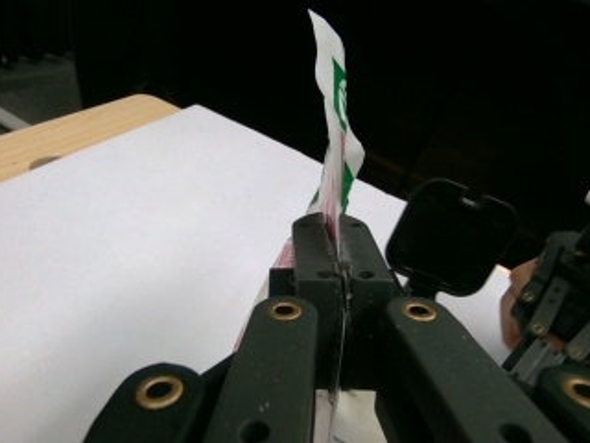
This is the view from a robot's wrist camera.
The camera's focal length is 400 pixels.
Judging by depth only, is point column 131, row 248 nearer to the viewer than point column 59, row 148? Yes or no?
=> Yes.
Which sits in front relative to the camera, point column 432, row 375 or point column 318, row 272?
=> Point column 432, row 375.
If you stretched a string from point column 487, row 218 straight to point column 463, row 211, how long would it be?
=> 1.6 centimetres.
Depth check: is point column 463, row 211 in front of point column 236, row 340 from the camera's point of view? Yes or no?
=> Yes.
